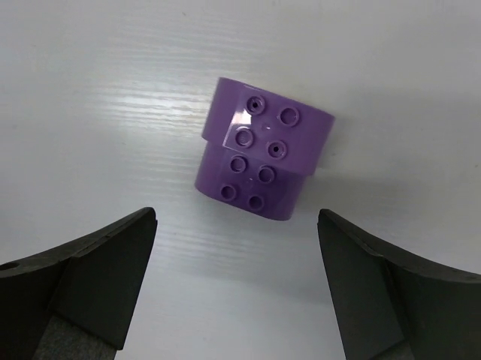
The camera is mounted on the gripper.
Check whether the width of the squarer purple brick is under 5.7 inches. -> yes
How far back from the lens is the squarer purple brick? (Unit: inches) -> approx. 5.4 inches
